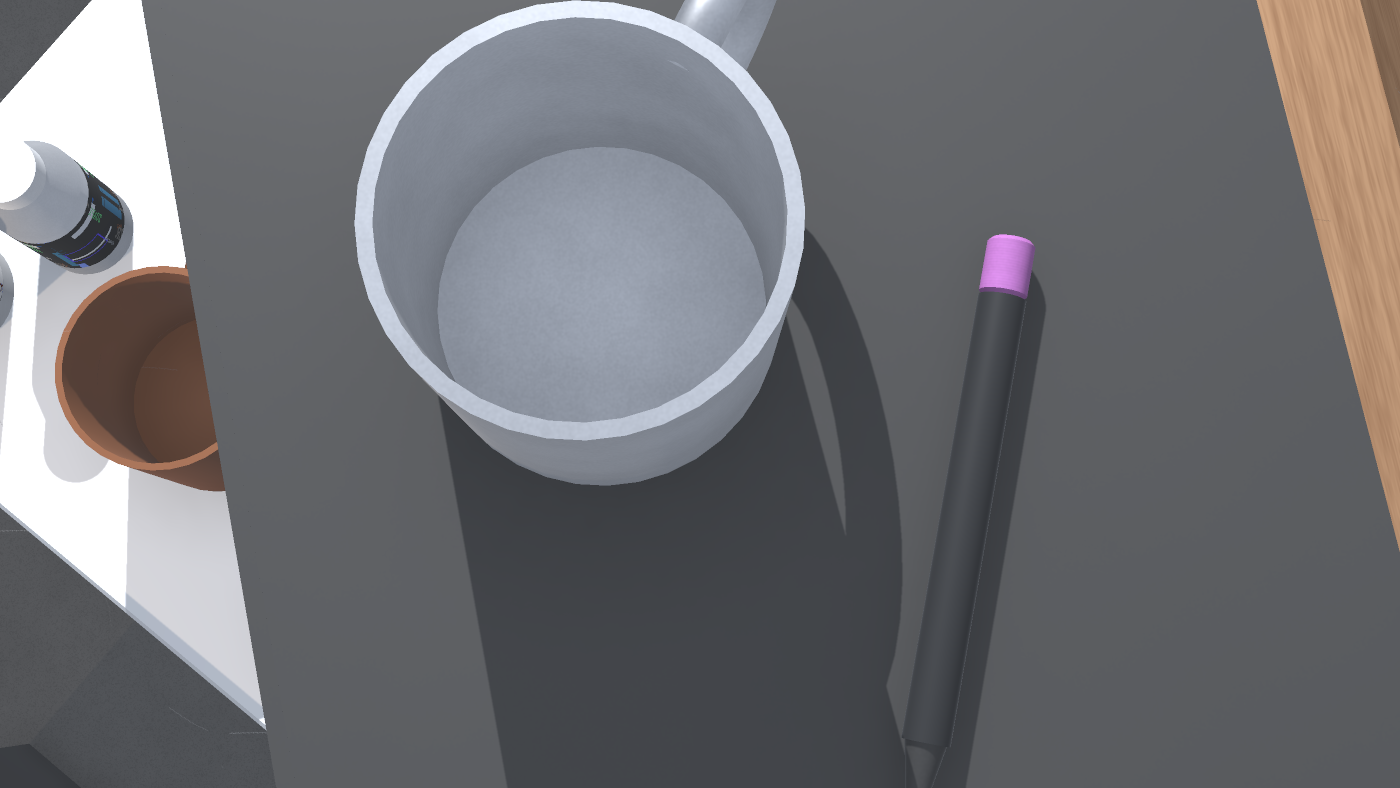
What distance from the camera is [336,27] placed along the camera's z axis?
39.7 centimetres

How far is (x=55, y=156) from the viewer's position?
2.633 feet

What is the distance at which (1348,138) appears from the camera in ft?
1.83

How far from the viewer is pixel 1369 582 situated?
1.253 ft

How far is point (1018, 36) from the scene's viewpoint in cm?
39.8

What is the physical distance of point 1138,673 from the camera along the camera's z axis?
1.243 ft

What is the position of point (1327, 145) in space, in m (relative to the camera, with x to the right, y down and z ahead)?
(0.194, -0.077, 0.557)

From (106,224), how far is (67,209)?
0.04m

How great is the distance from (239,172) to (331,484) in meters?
0.07

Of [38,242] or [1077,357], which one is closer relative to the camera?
[1077,357]

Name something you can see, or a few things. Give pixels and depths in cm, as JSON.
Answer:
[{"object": "bottle", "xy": [60, 208], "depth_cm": 80.1}]

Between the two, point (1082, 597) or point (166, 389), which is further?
point (166, 389)

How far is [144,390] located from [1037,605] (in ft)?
1.97

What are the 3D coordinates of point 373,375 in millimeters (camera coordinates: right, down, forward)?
(-70, -4, 386)

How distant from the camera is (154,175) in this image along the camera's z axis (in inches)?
35.12

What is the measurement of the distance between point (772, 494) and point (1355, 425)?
126 mm

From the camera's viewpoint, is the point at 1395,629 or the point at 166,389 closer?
the point at 1395,629

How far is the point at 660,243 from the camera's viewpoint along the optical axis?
0.39 metres
